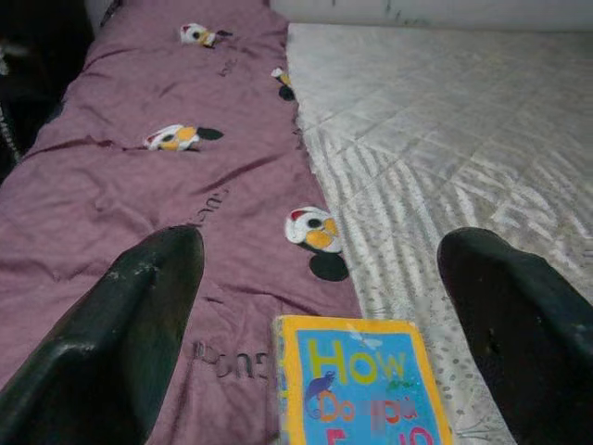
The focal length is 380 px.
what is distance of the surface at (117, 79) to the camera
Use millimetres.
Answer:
From where the picture was taken, the surface at (117, 79) is about 814 millimetres away.
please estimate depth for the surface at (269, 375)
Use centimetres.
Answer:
The surface at (269, 375) appears at a camera distance of 34.9 centimetres.
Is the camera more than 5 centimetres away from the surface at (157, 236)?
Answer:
yes
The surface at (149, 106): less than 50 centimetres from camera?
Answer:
no
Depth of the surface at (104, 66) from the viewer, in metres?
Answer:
The z-distance from the camera to the surface at (104, 66) is 0.852 metres.
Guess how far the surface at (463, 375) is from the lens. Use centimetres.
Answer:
The camera is separated from the surface at (463, 375) by 40.9 centimetres.
